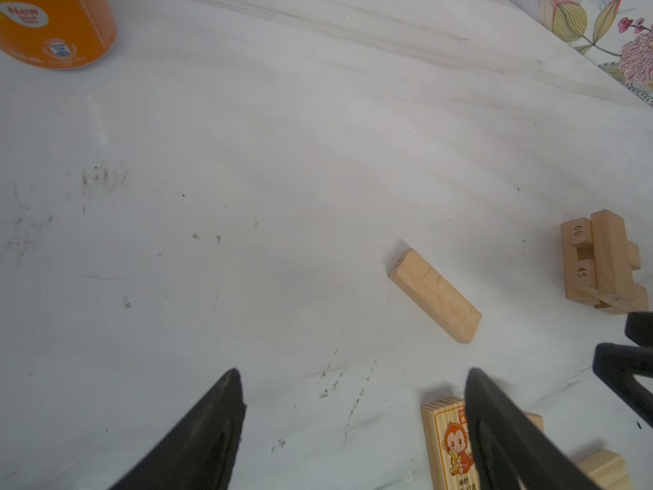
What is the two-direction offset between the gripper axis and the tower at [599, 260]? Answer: right: 22.4cm, then down: 6.4cm
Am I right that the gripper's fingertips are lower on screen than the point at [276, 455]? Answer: no
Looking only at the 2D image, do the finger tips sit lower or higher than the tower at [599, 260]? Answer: lower
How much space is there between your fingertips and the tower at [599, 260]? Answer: 28.1cm
